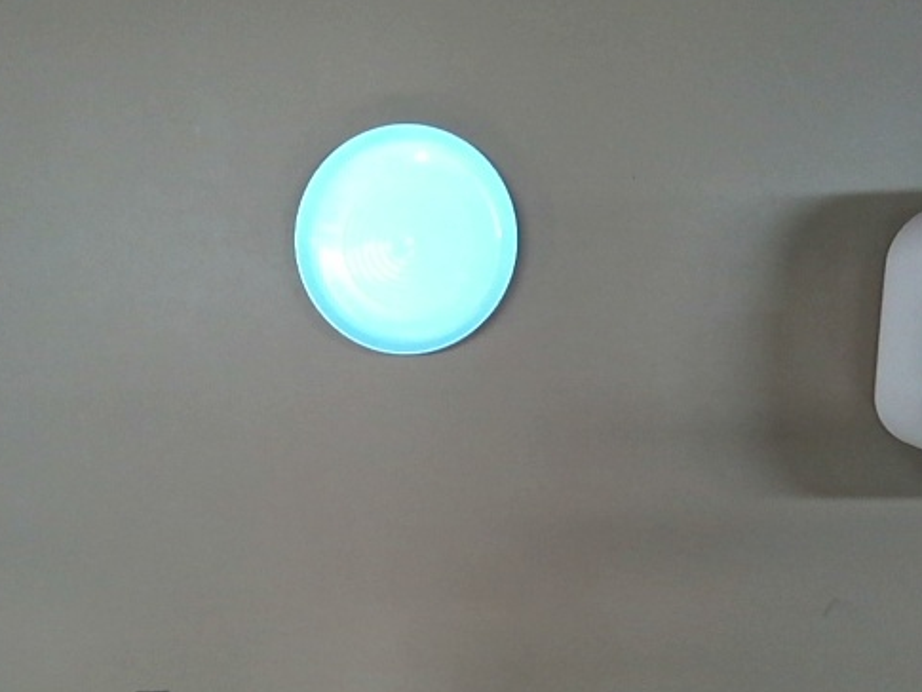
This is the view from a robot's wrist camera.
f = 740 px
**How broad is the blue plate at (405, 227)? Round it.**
My estimate is 0.18 metres.

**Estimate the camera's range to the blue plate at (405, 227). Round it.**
That's 0.62 metres.

